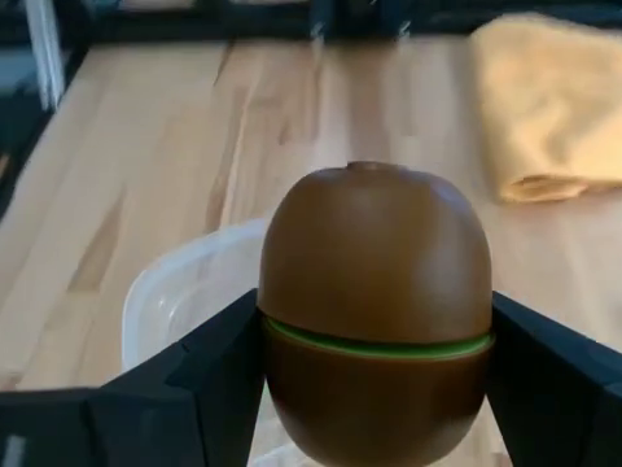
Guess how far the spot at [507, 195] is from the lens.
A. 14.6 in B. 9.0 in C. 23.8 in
A.
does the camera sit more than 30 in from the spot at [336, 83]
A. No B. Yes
A.
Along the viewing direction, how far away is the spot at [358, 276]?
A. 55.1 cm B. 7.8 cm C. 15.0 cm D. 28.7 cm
B.
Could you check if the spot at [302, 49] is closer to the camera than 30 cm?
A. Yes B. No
B.
